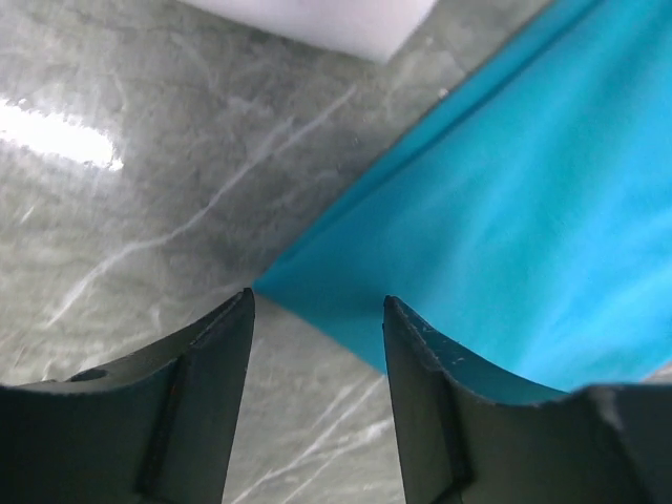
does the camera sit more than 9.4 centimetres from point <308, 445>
yep

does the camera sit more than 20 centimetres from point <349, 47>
nope

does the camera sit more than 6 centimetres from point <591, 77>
yep

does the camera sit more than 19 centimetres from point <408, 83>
nope

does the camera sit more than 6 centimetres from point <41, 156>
yep

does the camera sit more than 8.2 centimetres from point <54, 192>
yep

